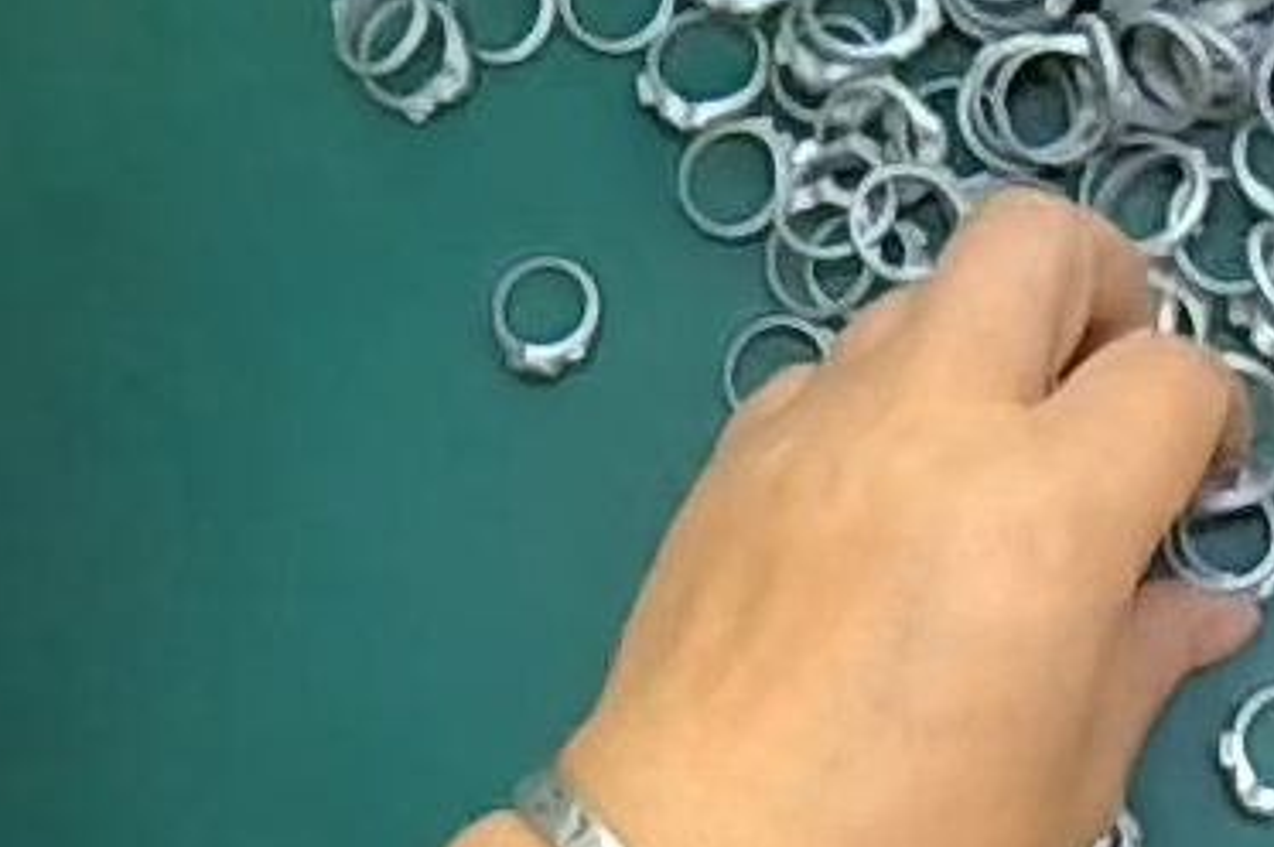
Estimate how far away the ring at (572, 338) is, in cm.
34.0
